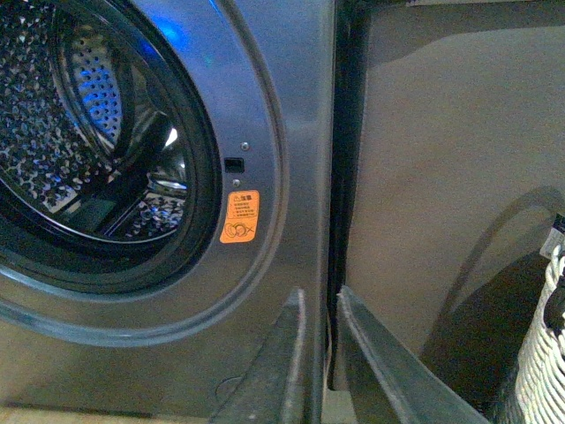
Which sits in front relative to the camera, the grey-and-white woven basket at (543,353) or pixel (353,226)?
The grey-and-white woven basket at (543,353).
Which sits in front relative to the camera, pixel (380,297) or the plain beige panel at (441,177)?
The plain beige panel at (441,177) is closer to the camera.
Give the depth of the yellow sticker at (239,218) relative to the camera. Roughly is fine.
I'd say 14 inches.
Which is nearer to us in this shot, pixel (526,59) or pixel (101,129)?
Pretty sure it's pixel (526,59).
